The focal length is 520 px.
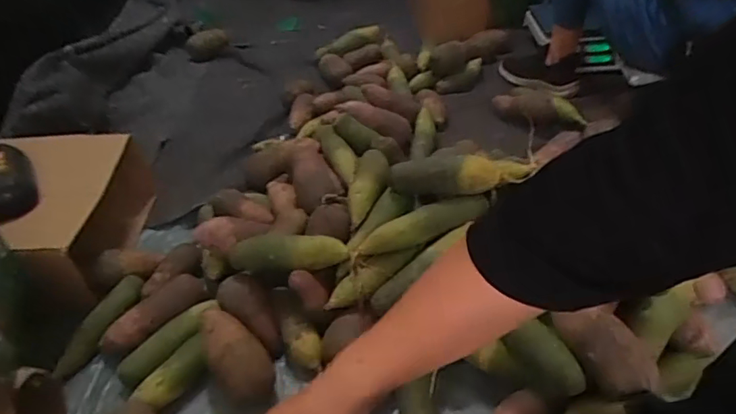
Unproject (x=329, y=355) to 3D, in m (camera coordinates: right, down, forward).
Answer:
(-0.059, 0.226, 0.795)

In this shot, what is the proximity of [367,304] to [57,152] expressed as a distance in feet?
2.266

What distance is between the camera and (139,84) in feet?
5.480

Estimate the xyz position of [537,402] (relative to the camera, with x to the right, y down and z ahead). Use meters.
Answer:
(0.222, 0.256, 0.681)

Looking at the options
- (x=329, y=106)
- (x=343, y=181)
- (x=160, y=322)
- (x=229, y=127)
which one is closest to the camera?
(x=160, y=322)

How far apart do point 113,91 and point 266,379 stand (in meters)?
1.223

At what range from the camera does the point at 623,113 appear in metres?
1.285

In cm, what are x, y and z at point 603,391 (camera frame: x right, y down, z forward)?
(30.8, 24.2, 68.1)

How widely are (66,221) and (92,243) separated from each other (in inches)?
2.51

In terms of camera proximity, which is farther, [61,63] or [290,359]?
[61,63]

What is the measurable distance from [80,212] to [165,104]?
69.7 centimetres

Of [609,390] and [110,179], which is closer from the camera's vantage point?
[609,390]

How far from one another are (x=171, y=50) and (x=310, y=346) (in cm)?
137.3

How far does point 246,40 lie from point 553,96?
1.128m

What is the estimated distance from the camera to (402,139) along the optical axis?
131.9 cm

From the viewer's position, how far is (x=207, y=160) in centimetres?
119.7

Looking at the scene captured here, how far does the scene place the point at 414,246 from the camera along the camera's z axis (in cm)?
81.9

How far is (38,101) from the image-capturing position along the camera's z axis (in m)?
1.215

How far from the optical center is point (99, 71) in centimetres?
158.4

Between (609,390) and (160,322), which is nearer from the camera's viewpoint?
(609,390)

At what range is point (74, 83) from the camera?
4.846 feet

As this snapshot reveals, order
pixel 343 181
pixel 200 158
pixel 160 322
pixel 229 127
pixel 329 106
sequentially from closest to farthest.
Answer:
1. pixel 160 322
2. pixel 343 181
3. pixel 200 158
4. pixel 329 106
5. pixel 229 127

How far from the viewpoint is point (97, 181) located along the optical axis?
1073 mm
